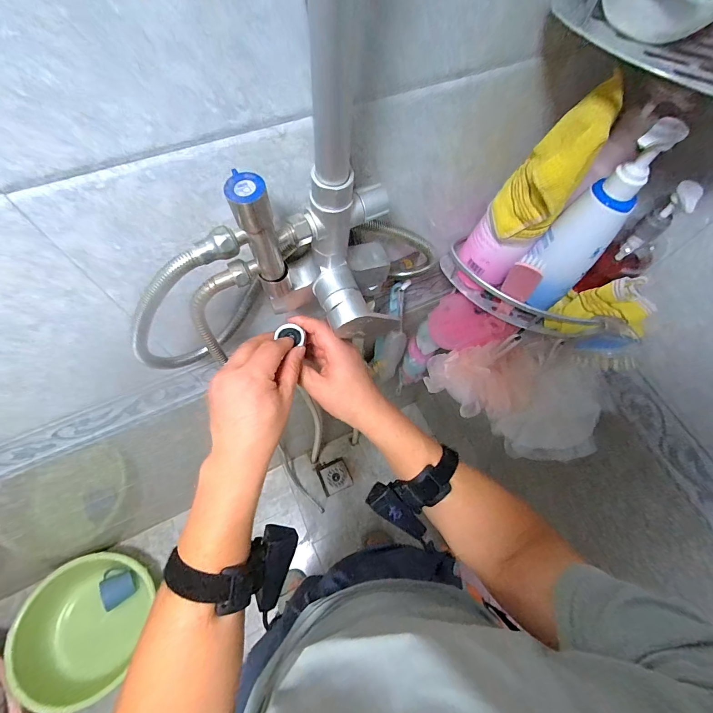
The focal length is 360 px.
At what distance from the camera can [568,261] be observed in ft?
1.343

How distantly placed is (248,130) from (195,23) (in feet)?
0.213

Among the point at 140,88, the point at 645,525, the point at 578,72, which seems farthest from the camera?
the point at 645,525

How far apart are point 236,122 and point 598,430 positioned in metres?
0.682

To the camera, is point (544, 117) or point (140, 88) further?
point (544, 117)

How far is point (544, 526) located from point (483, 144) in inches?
15.27

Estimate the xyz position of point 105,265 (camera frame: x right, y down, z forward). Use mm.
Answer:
(-203, -73, 294)

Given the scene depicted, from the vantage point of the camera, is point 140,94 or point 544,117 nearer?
point 140,94

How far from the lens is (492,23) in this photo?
0.261 m

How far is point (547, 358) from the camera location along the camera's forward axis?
51.8cm

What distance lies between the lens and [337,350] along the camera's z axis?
37.8cm

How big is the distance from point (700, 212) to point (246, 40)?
42.9cm

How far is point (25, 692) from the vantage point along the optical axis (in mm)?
978

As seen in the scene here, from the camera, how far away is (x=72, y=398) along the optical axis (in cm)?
43.5

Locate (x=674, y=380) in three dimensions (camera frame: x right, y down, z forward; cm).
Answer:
(40.6, 3.0, 46.4)

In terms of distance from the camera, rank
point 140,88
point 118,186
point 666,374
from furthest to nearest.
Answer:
1. point 666,374
2. point 118,186
3. point 140,88

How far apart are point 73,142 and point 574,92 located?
1.297 feet

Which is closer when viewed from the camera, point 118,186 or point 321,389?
point 118,186

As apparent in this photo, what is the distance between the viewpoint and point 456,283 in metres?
0.509

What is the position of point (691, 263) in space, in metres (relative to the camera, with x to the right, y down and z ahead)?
(0.354, -0.099, 0.383)

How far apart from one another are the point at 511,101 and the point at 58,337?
1.540ft

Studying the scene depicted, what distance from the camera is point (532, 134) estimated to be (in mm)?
374

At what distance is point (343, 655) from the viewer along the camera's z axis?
1.019 ft
